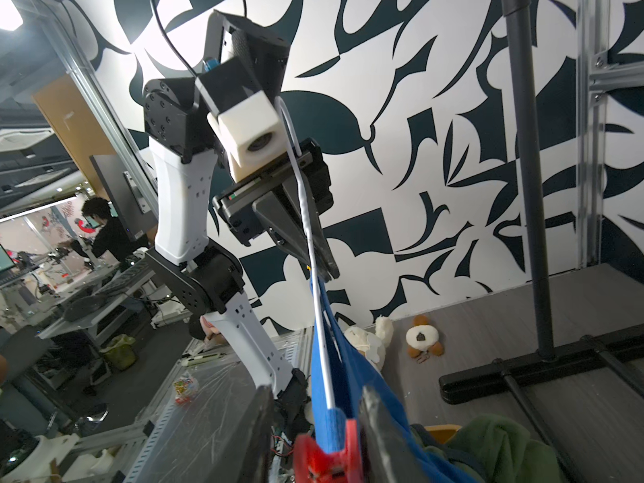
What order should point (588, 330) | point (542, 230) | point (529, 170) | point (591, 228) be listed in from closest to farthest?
point (529, 170) → point (542, 230) → point (588, 330) → point (591, 228)

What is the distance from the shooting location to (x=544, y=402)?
45.2 centimetres

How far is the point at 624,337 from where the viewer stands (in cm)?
45.1

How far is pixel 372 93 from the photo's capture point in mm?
602

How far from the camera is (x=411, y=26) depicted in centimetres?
55.1

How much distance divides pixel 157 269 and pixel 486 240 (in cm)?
75.3

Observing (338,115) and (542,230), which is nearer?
(542,230)

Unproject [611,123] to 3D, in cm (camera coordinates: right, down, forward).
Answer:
(58.7, -22.2, 54.4)

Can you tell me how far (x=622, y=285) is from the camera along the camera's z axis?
578 millimetres

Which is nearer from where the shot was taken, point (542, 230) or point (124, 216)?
point (542, 230)

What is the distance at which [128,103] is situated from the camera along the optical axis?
0.637 meters

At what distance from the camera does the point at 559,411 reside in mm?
436

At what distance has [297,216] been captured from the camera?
21.6 cm

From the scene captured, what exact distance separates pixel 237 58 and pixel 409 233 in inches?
25.28

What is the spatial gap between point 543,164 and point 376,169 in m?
0.388

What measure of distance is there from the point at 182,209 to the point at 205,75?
0.817ft

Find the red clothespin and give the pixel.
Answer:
[328, 453]

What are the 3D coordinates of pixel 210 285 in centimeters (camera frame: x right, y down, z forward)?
(-17.4, 6.4, 42.3)
